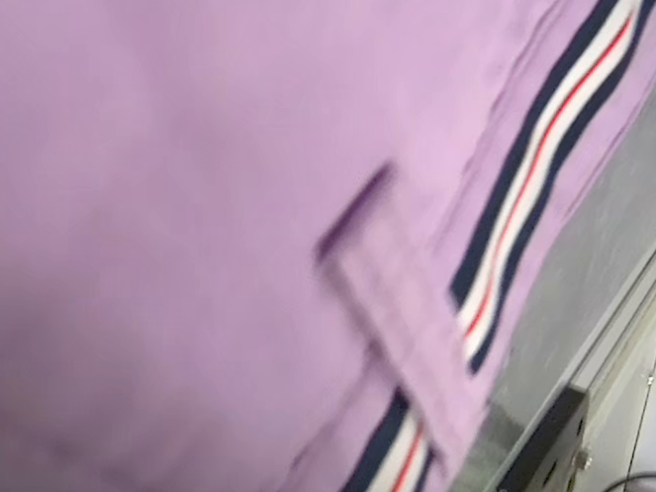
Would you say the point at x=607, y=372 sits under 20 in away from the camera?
Yes
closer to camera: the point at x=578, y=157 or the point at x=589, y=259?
The point at x=578, y=157
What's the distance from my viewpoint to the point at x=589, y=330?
Roughly 11.4 in
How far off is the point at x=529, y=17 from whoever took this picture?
Roughly 4.0 in
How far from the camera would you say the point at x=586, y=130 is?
Roughly 5.3 in
